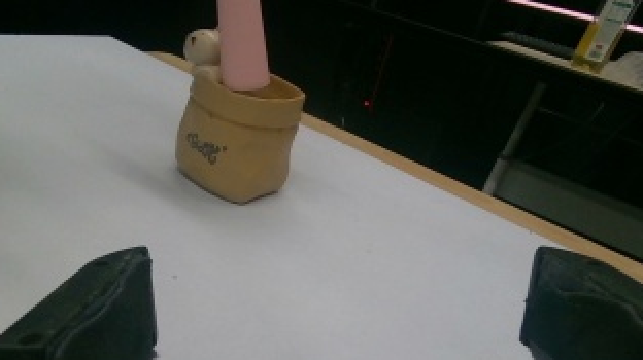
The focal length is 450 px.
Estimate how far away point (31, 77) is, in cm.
43.5
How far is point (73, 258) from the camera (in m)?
0.233
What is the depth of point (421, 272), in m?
0.297
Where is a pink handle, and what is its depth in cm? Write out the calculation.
Pixel: (240, 21)
Edges: (221, 41), (264, 39)
Span in the image = √((264 - 221)² + (41 - 39)²) = 43 px
Actual span ≈ 2.7 cm
Depth = focal length · actual span / span in the image = 450 · 2.7 / 43 = 28.3 cm
